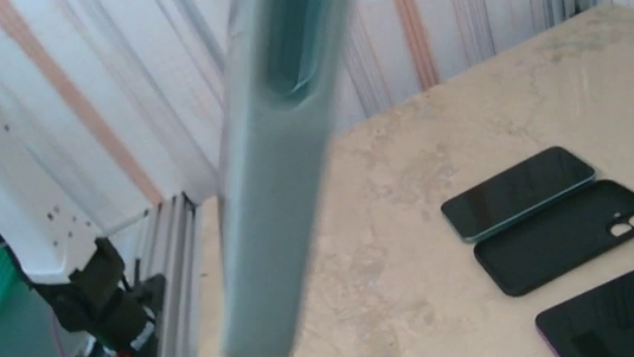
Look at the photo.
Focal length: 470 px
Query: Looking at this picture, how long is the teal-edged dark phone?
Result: about 0.147m
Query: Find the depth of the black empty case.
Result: about 0.423m
